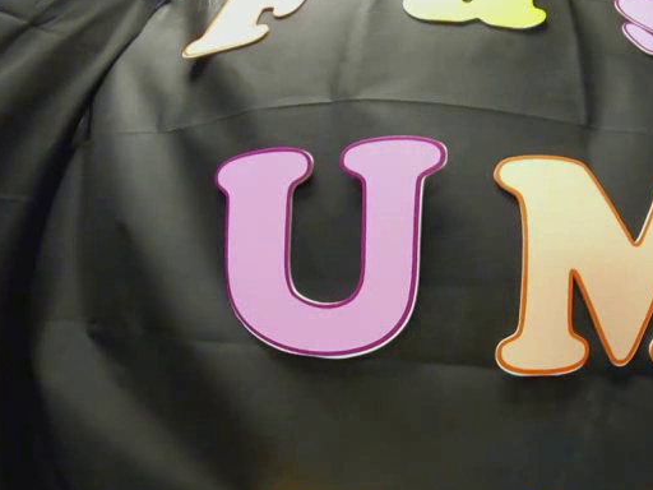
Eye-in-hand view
Query: Which of the spot at (x=418, y=52) and the spot at (x=597, y=311) is the camera farther from?
1: the spot at (x=418, y=52)
2: the spot at (x=597, y=311)
Result: 1: the spot at (x=418, y=52)
Query: Estimate depth: the spot at (x=246, y=467).
1: 31.4 centimeters
2: 51.2 centimeters
Result: 2: 51.2 centimeters
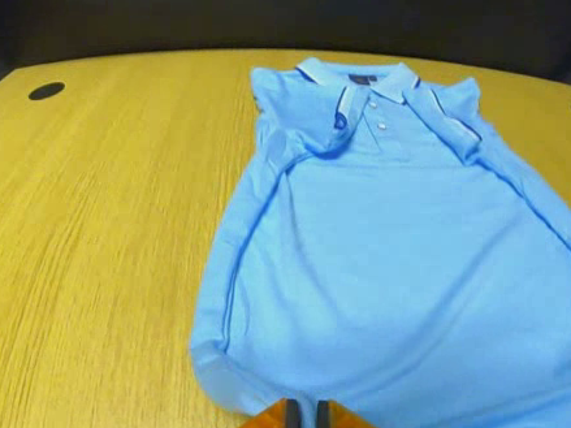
Query: Which of the spot at (x=233, y=80) and the spot at (x=389, y=422) is the camera farther from?
1: the spot at (x=389, y=422)
2: the spot at (x=233, y=80)
Result: 2: the spot at (x=233, y=80)
Query: Estimate depth: the spot at (x=134, y=89).
1: 48.6 centimeters
2: 24.8 centimeters
3: 12.7 centimeters
Result: 1: 48.6 centimeters
